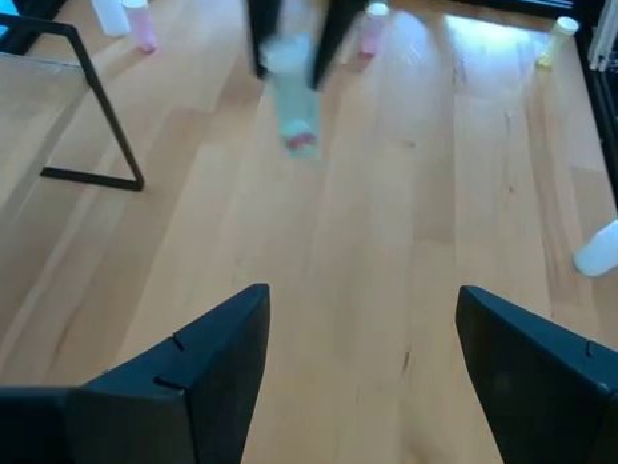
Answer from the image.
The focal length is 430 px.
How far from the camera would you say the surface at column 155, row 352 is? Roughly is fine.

About 3 inches

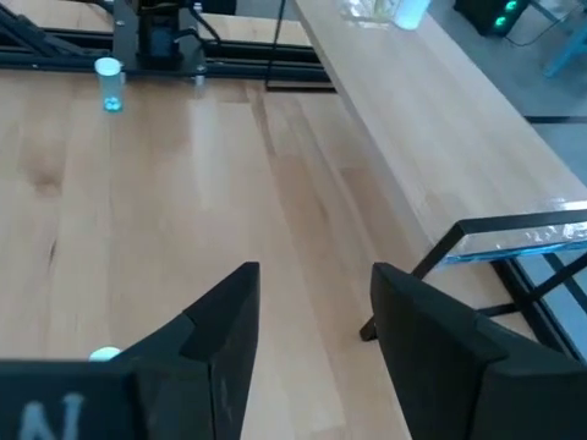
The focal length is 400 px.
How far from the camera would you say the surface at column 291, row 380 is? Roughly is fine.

About 14 inches

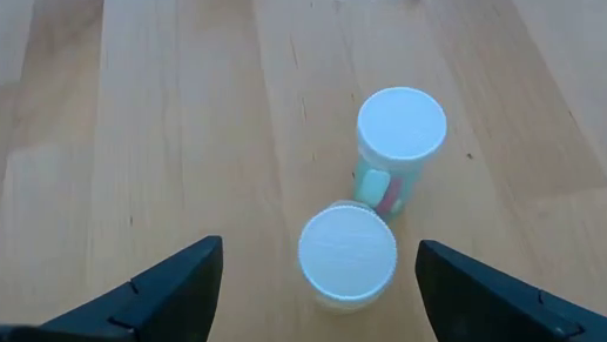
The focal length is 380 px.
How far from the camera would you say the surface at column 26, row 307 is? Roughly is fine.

About 6 inches

